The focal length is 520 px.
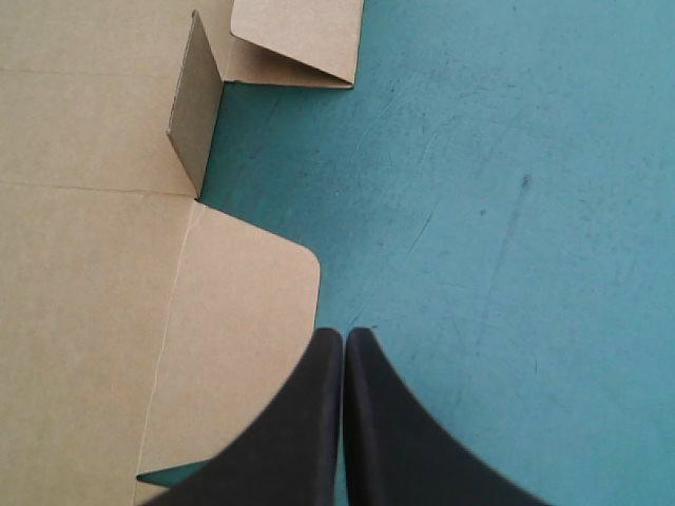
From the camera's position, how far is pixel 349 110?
0.395 m

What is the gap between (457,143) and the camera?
0.377 meters

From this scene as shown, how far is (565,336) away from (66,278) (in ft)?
1.108

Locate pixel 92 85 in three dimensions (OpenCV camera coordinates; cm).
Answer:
(-19.5, -11.4, 42.1)

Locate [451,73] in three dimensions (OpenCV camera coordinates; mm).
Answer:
(88, -118, 397)

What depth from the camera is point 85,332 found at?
0.357 m

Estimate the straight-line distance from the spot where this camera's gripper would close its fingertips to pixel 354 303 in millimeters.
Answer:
226

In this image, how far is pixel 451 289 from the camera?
0.344 m

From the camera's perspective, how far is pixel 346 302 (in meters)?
0.348

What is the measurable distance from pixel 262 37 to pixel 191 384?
240 millimetres

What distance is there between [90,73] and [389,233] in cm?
27.6

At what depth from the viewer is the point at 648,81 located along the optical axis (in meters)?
0.379

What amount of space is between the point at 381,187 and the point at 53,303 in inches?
9.58

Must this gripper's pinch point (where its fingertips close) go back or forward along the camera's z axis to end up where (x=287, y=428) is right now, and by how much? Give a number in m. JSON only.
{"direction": "back", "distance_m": 0.044}

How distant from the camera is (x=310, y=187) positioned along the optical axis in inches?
14.87

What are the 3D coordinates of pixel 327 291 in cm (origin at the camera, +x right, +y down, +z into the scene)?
(-0.6, 4.3, 35.2)

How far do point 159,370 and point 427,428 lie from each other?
0.990 feet

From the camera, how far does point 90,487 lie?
325mm

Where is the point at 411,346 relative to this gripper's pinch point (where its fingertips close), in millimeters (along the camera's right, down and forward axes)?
(47, 44, 213)

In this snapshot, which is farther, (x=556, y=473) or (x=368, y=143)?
(x=368, y=143)

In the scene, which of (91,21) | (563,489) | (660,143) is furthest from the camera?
(91,21)

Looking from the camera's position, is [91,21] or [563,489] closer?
[563,489]

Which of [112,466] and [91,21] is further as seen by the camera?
[91,21]

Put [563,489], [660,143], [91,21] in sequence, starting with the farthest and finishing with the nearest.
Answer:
[91,21] > [660,143] > [563,489]

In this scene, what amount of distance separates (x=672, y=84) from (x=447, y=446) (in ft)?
1.313

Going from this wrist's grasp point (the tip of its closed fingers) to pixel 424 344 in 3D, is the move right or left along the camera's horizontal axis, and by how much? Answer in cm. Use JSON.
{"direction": "right", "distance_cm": 5.5}

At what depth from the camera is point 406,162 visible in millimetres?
376
